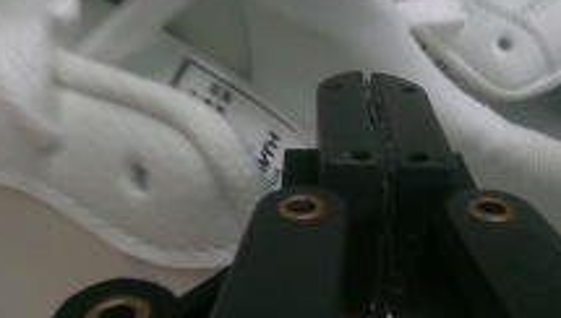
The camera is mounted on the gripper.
> How far off is the spot at (499, 207) from whoever took this picture (millimeters)?
75 mm
> What's the camera-distance offset of the spot at (507, 82) beyond the spot at (27, 215) (millimeters)?
47 mm
> From where this photo was taken, how far away is the spot at (382, 228) (millimeters)?
87 mm
